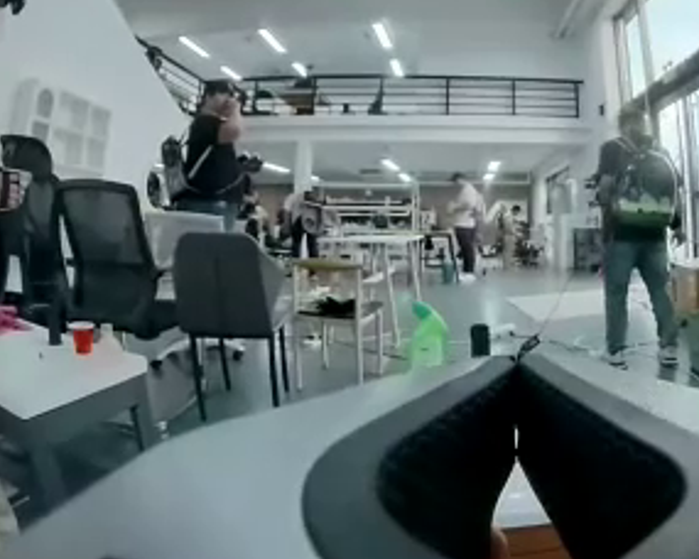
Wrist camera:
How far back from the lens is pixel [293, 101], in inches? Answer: 258.1 in from the camera.
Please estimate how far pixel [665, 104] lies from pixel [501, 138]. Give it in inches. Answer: It's about 109.7 in.
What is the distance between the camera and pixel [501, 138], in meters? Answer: Its depth is about 5.347 m.
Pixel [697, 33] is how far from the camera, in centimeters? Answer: That's 198.3 cm.
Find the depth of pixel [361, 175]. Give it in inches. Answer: Roughly 269.7 in.
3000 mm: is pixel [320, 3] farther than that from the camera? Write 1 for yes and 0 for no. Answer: 1
